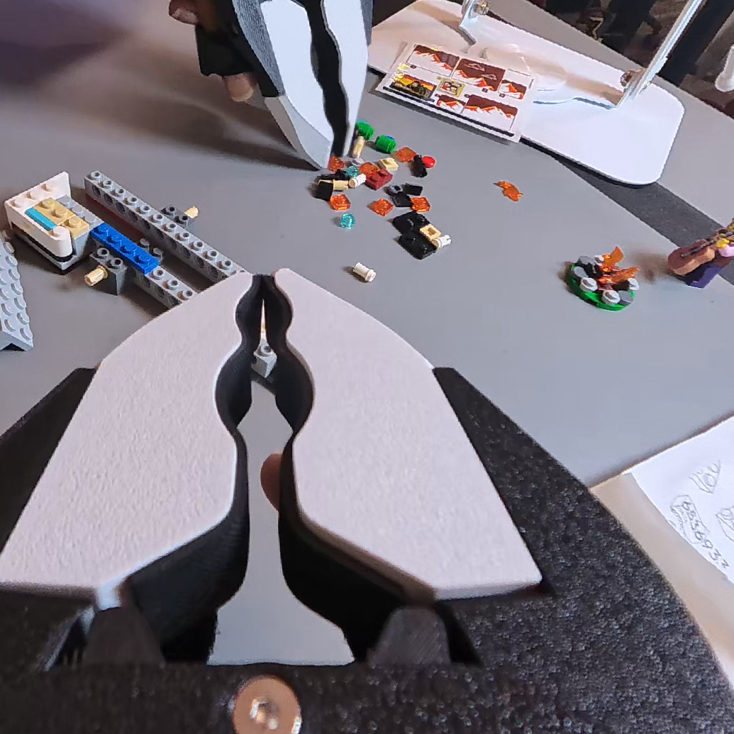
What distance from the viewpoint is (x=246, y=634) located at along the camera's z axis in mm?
171

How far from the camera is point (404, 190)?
315 millimetres

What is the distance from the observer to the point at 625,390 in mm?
275

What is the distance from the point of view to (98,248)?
8.49 inches

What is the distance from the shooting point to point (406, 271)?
0.923 ft

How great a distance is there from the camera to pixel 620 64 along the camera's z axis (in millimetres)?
499

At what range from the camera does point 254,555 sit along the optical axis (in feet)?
0.604

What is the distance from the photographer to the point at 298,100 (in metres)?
0.268

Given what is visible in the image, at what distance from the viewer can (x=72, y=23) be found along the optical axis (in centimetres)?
33.3
